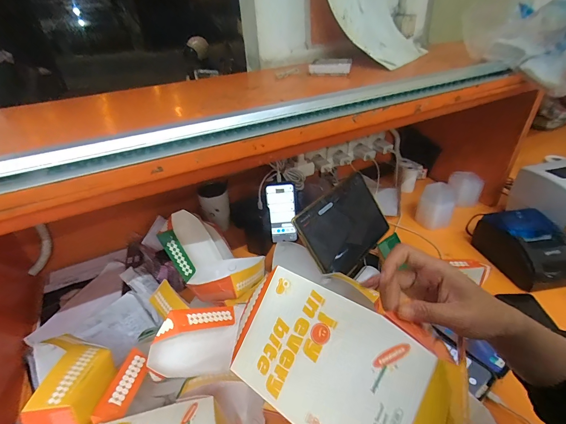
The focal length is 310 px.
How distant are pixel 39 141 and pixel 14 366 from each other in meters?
0.426

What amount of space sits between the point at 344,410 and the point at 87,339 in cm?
57.3

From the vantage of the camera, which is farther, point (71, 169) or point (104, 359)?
point (104, 359)

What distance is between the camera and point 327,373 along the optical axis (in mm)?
248

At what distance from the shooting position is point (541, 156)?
1252 millimetres

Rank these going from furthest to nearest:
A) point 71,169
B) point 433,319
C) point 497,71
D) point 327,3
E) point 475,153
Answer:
point 475,153 > point 327,3 > point 497,71 > point 71,169 > point 433,319

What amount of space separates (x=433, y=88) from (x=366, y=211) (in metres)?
0.303

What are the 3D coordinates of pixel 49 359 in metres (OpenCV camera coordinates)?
(-0.382, 0.241, 0.505)

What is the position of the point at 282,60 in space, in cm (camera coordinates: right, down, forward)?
(-0.2, -42.2, 86.1)

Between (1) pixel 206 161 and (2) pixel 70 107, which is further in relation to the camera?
(2) pixel 70 107

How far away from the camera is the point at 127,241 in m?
0.852

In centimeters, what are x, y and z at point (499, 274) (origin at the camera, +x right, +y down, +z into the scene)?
(47.0, 13.5, 67.0)

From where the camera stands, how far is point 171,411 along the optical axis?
37.8cm

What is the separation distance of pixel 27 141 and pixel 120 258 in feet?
1.128

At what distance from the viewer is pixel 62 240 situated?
77.1 cm

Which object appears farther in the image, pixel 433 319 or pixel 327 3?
pixel 327 3

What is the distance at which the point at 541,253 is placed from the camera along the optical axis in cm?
64.4

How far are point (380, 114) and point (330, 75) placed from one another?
0.860 feet

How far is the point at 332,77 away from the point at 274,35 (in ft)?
0.857

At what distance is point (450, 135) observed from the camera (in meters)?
0.997

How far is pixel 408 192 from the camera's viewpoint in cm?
100.7

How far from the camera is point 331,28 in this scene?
0.803 metres

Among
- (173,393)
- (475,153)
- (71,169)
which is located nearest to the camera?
(71,169)
